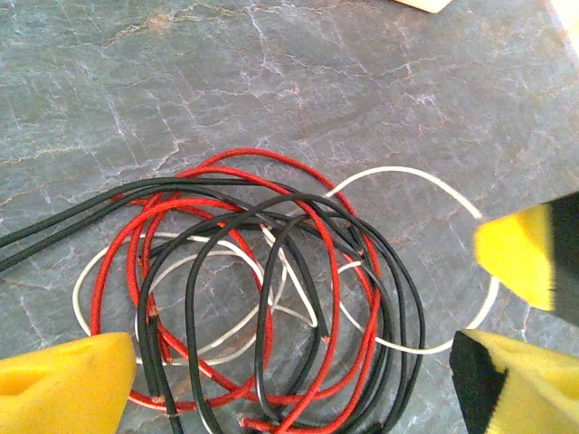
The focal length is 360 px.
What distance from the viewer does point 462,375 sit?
87 mm

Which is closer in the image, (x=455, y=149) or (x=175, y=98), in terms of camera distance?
(x=175, y=98)

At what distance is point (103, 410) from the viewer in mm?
82

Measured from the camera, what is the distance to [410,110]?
27.2 centimetres

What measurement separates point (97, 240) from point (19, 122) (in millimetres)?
58

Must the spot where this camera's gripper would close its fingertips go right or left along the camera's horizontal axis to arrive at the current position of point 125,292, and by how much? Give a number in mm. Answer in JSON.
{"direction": "left", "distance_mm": 65}

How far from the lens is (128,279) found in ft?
0.446

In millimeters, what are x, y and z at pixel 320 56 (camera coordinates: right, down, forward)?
(24, -111, 243)

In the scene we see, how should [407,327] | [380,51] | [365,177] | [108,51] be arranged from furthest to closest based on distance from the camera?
[380,51], [365,177], [407,327], [108,51]

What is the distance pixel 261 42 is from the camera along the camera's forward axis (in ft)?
0.724

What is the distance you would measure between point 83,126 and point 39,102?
19 mm

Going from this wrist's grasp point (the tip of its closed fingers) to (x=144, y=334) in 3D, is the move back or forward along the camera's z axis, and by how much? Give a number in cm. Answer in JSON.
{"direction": "forward", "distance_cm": 3.3}

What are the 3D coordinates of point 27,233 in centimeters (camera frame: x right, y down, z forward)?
(-9.4, 0.6, 12.9)

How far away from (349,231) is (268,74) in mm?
106

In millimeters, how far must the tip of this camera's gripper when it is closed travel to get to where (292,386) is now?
77

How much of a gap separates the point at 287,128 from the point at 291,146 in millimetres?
12

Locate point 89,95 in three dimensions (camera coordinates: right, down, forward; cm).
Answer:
(-8.9, -5.5, 16.0)

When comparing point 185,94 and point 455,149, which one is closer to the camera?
point 185,94

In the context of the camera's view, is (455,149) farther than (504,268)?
Yes

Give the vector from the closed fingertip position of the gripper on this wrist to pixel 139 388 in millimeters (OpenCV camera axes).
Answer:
(-56, 30, 40)

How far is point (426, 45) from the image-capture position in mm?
315

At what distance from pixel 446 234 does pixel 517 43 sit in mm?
321

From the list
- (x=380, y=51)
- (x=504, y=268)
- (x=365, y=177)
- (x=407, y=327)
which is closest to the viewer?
(x=504, y=268)

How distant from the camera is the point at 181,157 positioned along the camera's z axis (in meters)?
0.171

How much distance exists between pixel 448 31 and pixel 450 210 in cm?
20.0

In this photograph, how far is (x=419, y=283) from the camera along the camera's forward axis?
8.65 inches

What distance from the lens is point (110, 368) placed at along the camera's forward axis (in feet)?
0.278
